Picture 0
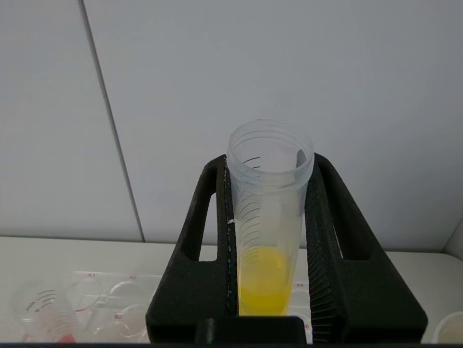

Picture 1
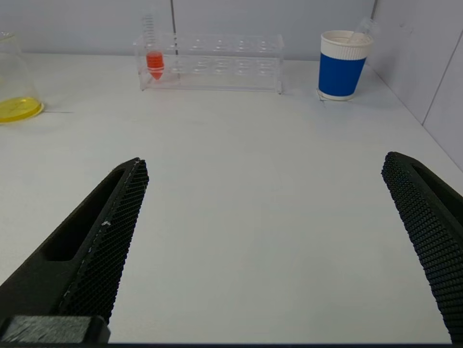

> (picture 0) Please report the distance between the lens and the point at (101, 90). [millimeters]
295
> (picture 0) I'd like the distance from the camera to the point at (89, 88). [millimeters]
295
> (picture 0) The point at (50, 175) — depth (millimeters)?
359
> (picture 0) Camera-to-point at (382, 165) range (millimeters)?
330
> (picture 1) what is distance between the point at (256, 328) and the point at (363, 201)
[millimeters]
173
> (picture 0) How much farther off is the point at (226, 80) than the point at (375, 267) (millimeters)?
209
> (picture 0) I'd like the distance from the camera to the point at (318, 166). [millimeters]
116
